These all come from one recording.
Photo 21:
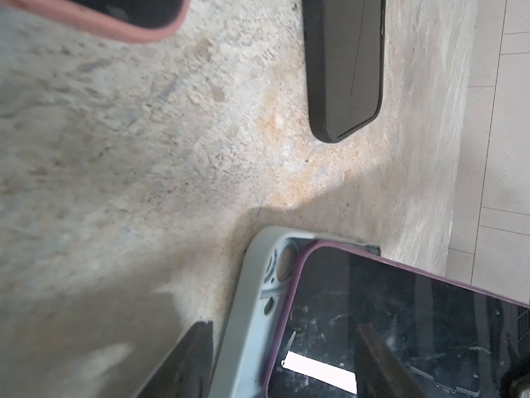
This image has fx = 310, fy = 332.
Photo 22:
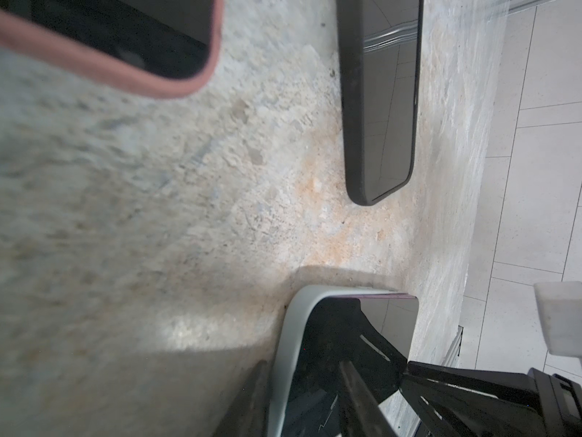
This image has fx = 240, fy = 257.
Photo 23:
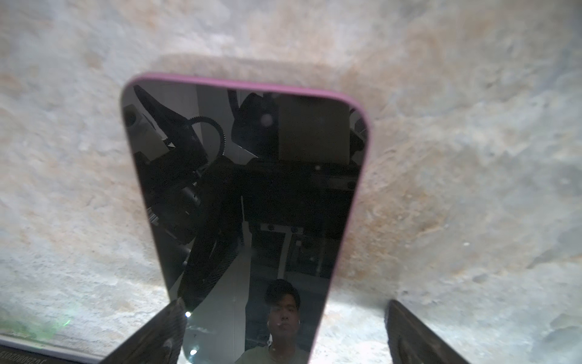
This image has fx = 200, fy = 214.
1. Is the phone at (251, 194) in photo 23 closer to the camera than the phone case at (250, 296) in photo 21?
Yes.
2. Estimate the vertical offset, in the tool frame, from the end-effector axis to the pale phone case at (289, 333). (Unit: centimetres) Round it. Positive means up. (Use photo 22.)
1
